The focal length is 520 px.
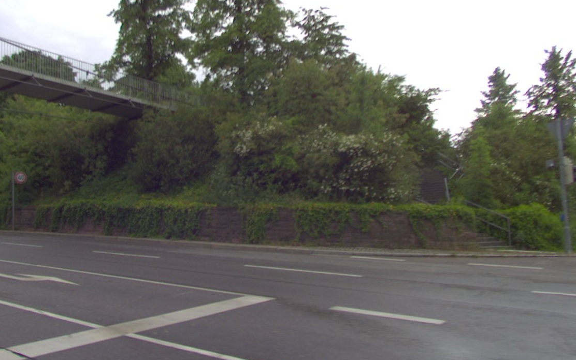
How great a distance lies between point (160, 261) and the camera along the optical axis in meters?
14.0

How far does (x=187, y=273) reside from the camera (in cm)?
1148

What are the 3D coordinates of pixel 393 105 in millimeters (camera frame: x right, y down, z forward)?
(5084, -3540, 26787)

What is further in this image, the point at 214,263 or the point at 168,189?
the point at 168,189

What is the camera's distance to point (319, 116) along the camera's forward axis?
905 inches

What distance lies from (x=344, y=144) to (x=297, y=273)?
23.2 ft

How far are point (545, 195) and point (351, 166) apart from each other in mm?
9967

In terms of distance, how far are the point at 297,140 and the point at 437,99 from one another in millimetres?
11355

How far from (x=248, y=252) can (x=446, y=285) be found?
7538mm

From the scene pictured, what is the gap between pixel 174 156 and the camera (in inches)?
854

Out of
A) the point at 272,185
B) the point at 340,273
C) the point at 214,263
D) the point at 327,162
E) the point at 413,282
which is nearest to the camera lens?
the point at 413,282

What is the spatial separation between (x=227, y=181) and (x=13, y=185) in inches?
551

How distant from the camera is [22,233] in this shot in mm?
24635

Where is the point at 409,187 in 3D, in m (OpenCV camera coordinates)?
(4.12, 0.26, 18.88)

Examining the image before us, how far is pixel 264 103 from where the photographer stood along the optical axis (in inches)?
994

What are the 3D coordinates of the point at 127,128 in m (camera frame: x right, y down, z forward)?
(-9.07, -2.84, 28.30)

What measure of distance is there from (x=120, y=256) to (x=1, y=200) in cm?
1596

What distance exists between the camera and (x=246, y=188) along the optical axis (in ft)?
62.4

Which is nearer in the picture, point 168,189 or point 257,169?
point 257,169

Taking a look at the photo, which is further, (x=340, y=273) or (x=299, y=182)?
(x=299, y=182)

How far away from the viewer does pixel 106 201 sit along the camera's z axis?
891 inches

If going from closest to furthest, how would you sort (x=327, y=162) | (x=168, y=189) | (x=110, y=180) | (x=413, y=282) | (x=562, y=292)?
1. (x=562, y=292)
2. (x=413, y=282)
3. (x=327, y=162)
4. (x=168, y=189)
5. (x=110, y=180)

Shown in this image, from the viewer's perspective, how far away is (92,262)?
13.2 meters
